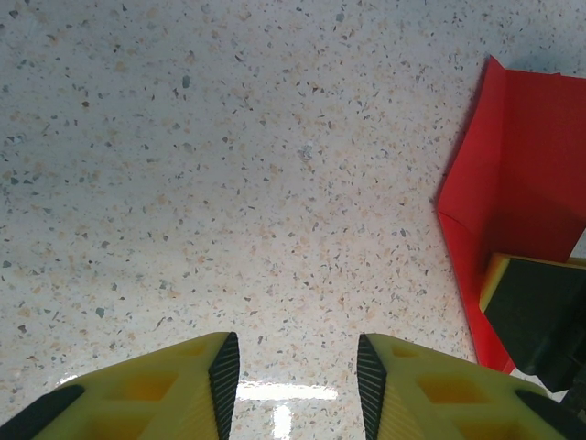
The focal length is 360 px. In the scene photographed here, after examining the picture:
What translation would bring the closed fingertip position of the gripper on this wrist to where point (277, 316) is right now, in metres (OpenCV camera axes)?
(-0.009, 0.014, 0.085)

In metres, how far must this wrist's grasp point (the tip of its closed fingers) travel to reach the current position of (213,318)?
0.085

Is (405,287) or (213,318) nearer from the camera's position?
(213,318)

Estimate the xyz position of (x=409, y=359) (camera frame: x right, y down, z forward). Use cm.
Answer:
(2.4, 2.9, 7.3)

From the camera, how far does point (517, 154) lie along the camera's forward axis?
21.7 centimetres

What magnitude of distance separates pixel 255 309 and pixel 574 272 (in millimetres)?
147

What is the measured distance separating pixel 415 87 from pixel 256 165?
0.335 ft

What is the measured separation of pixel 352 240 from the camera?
0.191 m

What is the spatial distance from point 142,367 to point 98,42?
134 mm

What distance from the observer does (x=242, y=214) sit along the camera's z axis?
0.169 m

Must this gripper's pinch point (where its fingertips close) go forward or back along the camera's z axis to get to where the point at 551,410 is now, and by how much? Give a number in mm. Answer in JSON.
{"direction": "back", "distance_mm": 36}

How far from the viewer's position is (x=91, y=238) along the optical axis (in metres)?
0.147

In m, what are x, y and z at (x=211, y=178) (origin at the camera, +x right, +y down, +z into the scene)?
(-0.037, -0.019, 0.163)

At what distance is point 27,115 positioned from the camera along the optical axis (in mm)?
136

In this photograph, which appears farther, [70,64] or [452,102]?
[452,102]

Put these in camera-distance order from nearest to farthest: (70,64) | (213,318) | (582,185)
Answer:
(70,64) < (213,318) < (582,185)

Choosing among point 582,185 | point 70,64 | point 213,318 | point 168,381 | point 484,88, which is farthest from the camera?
point 484,88

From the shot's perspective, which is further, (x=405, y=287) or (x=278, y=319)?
(x=405, y=287)

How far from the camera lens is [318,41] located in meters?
0.176

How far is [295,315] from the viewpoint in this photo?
0.596 feet

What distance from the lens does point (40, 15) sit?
13.6cm

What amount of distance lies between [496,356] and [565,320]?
0.078 m

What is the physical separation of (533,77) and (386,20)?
104 millimetres

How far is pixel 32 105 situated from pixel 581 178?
0.875 feet

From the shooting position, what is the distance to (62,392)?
6.2 cm

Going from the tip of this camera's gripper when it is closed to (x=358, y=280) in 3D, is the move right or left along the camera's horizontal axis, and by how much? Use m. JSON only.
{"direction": "right", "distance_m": 0.034}

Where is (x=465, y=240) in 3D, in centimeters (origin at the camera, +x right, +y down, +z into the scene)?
(10.5, 1.3, 21.6)
